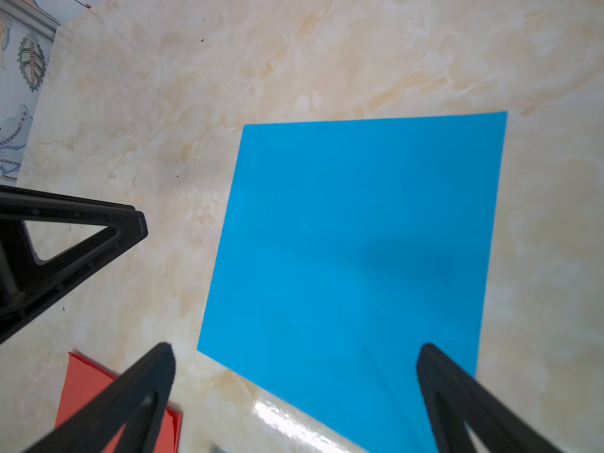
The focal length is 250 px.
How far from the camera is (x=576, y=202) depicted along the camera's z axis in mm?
126

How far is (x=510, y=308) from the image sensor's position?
13.1cm

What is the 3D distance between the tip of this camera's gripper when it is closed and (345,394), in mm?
83

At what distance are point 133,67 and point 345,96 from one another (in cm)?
32.2

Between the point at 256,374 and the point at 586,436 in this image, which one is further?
the point at 256,374

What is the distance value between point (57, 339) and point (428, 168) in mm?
447

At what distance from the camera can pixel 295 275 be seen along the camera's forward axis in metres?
0.18

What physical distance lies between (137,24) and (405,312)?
1.569 ft

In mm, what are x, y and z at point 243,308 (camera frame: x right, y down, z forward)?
(-46, 60, 200)

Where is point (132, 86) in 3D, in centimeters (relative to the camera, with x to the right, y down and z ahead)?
(-22.8, -17.6, 33.0)

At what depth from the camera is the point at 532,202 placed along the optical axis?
5.22 inches

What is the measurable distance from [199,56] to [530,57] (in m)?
0.29

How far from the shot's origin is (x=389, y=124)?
171 millimetres

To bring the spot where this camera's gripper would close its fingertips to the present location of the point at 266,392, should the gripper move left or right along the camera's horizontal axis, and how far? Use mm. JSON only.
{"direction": "left", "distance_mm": 24}

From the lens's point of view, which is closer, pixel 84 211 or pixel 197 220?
pixel 84 211

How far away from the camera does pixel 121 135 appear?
0.32 m

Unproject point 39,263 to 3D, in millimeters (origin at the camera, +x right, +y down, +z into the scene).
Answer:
(-125, 17, 118)

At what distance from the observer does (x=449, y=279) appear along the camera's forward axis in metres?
0.14

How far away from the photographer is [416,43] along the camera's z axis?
17.1 centimetres

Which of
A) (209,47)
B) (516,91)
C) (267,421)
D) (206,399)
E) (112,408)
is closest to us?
(112,408)

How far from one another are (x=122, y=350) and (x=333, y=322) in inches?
9.05

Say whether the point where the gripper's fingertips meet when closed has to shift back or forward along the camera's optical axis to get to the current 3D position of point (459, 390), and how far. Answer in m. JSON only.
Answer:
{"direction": "back", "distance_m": 0.022}

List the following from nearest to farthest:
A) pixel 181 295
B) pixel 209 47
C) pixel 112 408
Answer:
pixel 112 408
pixel 181 295
pixel 209 47

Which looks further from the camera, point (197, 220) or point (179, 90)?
point (179, 90)

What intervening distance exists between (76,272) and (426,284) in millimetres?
185

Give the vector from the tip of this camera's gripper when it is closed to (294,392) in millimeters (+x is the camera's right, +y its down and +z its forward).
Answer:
(-4, 55, 76)

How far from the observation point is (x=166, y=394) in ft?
0.31
